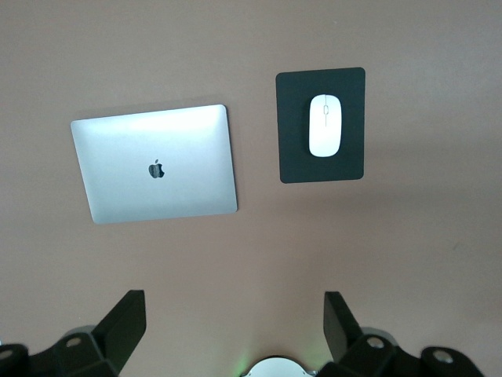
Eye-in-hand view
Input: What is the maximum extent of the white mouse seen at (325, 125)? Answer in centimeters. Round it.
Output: close to 11 centimeters
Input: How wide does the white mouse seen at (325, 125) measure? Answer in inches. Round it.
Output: Maybe 2 inches.
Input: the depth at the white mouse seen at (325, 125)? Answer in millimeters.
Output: 554 millimeters, roughly.
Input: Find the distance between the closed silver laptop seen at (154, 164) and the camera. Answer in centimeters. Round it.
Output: I'd say 60 centimeters.
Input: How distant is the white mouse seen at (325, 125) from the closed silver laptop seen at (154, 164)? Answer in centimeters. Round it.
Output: I'd say 34 centimeters.
